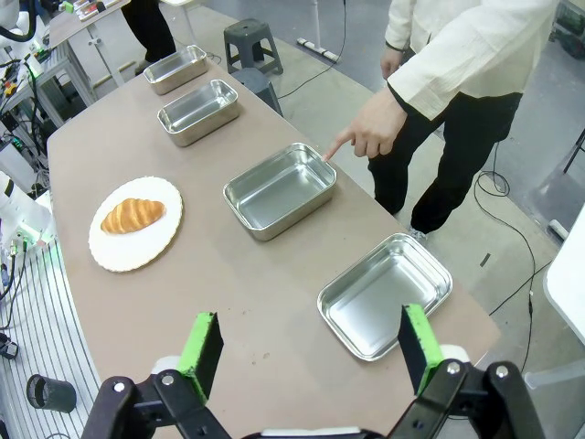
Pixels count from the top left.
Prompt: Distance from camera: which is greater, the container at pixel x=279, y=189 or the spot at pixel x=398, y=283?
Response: The container at pixel x=279, y=189

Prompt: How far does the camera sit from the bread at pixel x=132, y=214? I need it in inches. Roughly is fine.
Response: 23 in

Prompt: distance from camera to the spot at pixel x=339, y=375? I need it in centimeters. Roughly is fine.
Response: 45 cm

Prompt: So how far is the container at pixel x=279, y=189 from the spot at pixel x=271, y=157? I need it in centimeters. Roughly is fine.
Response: 6 cm

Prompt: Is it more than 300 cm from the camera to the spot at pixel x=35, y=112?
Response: No

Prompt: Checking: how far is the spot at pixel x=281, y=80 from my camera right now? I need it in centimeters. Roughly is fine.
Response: 234 cm

